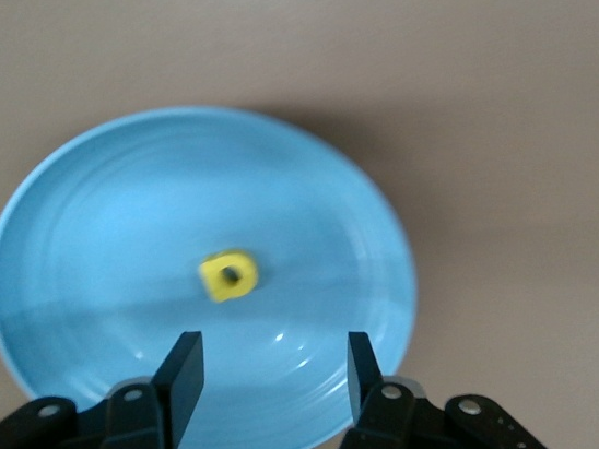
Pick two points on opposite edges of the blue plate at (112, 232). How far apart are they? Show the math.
Physical size ≈ 19.3 cm
Opposite edges: (5, 208), (407, 345)
Size in pixels = √((407 - 5)² + (345 - 208)²) = 425 px
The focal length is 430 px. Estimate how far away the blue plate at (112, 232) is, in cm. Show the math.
Distance = focal length · physical size / size in pixels = 430 · 19.3 / 425 = 19.5 cm
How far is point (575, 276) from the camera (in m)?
0.24
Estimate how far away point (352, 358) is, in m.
0.14
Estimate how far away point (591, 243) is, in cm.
23.3
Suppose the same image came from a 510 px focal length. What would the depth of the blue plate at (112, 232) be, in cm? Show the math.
Distance = focal length · physical size / size in pixels = 510 · 19.3 / 425 = 23.2 cm
